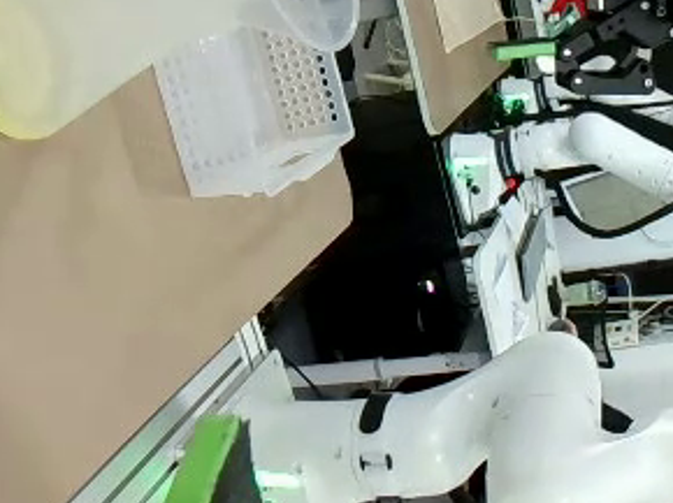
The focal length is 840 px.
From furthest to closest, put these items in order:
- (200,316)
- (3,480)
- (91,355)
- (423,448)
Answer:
(423,448), (200,316), (91,355), (3,480)

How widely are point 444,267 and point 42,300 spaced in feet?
7.808

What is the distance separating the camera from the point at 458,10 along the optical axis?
2.111 metres

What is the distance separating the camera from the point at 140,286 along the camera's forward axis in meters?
0.602

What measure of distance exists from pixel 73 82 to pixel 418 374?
183.9cm

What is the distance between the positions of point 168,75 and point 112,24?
21.0cm

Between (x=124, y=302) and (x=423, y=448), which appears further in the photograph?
(x=423, y=448)

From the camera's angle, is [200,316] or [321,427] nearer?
[200,316]

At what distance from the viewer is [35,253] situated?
50.8 cm

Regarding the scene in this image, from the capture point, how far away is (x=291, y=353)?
8.565ft

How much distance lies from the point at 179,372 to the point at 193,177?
15.6 cm

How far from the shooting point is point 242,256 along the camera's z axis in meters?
0.743

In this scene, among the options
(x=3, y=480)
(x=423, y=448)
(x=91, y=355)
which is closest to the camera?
(x=3, y=480)

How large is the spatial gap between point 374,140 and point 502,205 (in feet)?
1.267

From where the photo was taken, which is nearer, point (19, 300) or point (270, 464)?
point (19, 300)

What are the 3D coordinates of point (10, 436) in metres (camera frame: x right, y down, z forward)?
(-0.193, 0.108, 0.462)

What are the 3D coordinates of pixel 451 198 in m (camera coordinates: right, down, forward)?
(0.259, -0.121, 1.894)

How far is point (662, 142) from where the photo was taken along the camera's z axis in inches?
72.15

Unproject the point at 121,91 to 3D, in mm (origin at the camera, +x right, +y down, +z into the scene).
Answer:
(-163, -116, 610)

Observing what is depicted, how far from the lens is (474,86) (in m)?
2.176

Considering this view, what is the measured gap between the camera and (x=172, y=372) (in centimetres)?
62.3

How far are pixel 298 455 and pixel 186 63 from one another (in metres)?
0.423

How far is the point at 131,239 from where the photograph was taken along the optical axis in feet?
1.976
